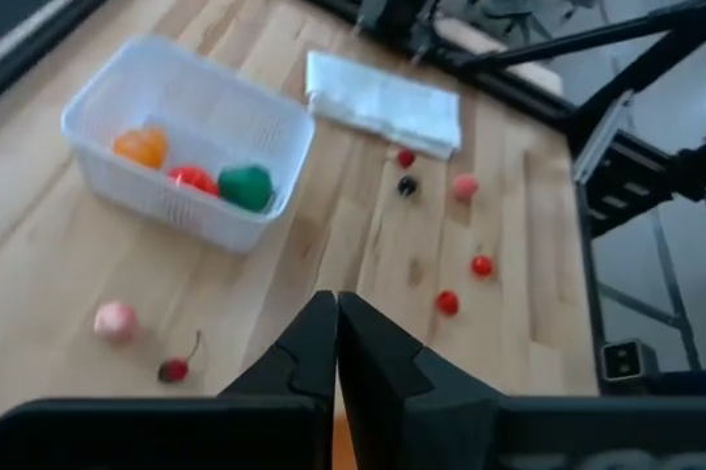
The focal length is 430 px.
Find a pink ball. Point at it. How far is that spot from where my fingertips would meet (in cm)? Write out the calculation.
Where the fingertips would meet: pixel (343, 313), depth ≈ 11.0 cm
Pink ball: pixel (115, 320), depth ≈ 32.6 cm
Forward = object depth - fingertip depth = 32.6 - 11.0 = 21.6 cm
Right of the fingertips ≈ -15.5 cm
Down from the fingertips ≈ 4.3 cm
Straight-line distance = √(forward² + right² + down²) = √(21.6² + (-15.5)² + 4.3²) = 26.9 cm
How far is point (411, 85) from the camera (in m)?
0.632
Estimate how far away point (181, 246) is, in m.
0.402
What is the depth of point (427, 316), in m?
0.457
